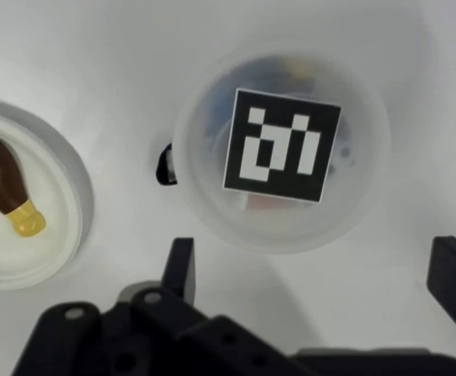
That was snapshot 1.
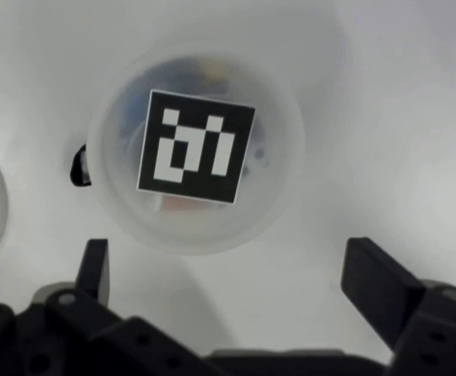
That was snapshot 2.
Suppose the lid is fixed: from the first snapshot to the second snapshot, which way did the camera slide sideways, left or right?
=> right
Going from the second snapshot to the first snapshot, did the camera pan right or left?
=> left
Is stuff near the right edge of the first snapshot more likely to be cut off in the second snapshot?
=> no
